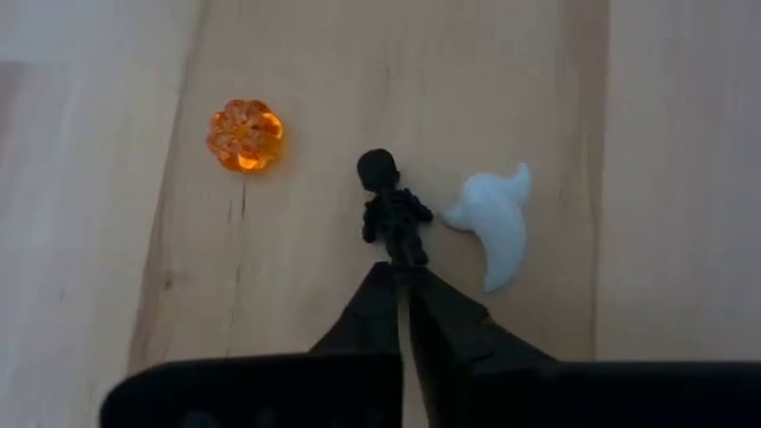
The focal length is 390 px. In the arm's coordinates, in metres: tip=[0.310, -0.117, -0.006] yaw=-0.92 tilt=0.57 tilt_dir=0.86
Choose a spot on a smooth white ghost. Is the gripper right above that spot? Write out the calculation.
Smooth white ghost: at (494, 222)
Spot straight below the gripper: (418, 284)
Error right in the image ≈ 0.022 m
Error up in the image ≈ 0.017 m
Image right, in the arm's axes = (cos(yaw), sin(yaw)) = (cos(-0.92), sin(-0.92)) = (0.606, -0.796)
Image up, in the arm's axes = (-sin(yaw), cos(yaw)) = (0.796, 0.606)
Move = error right * image right + error up * image up = 0.022 * (0.606, -0.796) + 0.017 * (0.796, 0.606) = (0.027, -0.007) m
New position = tip + move = (0.310, -0.117) + (0.027, -0.007) = (0.337, -0.124) m
Length of the move = sqrt(0.027^2 + (-0.007)^2) = 0.028 m
Lined up (within 0.02 m)? 0.028 >= 0.02, so no
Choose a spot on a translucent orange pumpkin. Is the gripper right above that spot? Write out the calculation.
Translucent orange pumpkin: at (246, 133)
Spot straight below the gripper: (418, 284)
Error right in the image ≈ -0.051 m
Error up in the image ≈ 0.045 m
Image right, in the arm's axes = (cos(yaw), sin(yaw)) = (cos(-0.92), sin(-0.92)) = (0.606, -0.796)
Image up, in the arm's axes = (-sin(yaw), cos(yaw)) = (0.796, 0.606)
Move = error right * image right + error up * image up = -0.051 * (0.606, -0.796) + 0.045 * (0.796, 0.606) = (0.005, 0.068) m
New position = tip + move = (0.310, -0.117) + (0.005, 0.068) = (0.315, -0.049) m
Length of the move = sqrt(0.005^2 + 0.068^2) = 0.068 m
Lined up (within 0.02 m)? 0.068 >= 0.02, so no
